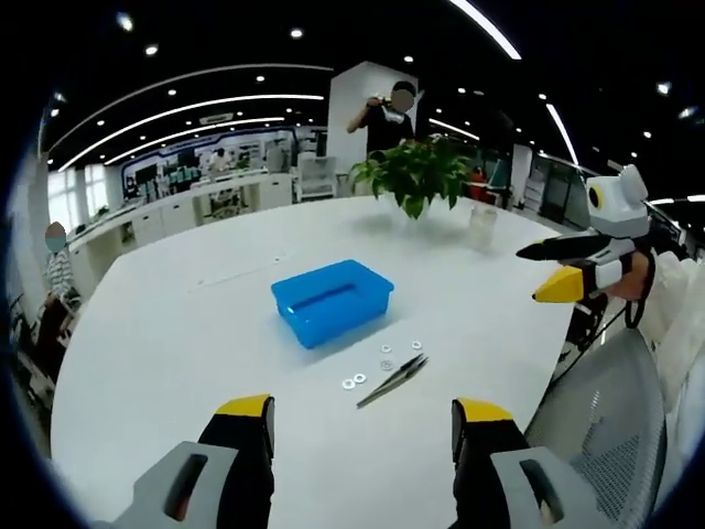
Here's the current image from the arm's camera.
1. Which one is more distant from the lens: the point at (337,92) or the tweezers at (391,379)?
point at (337,92)
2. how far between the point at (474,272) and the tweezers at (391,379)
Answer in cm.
38.1
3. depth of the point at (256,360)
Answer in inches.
11.2
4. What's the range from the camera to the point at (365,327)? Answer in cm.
35.8
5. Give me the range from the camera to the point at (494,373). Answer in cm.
28.1
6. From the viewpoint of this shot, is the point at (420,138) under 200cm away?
no
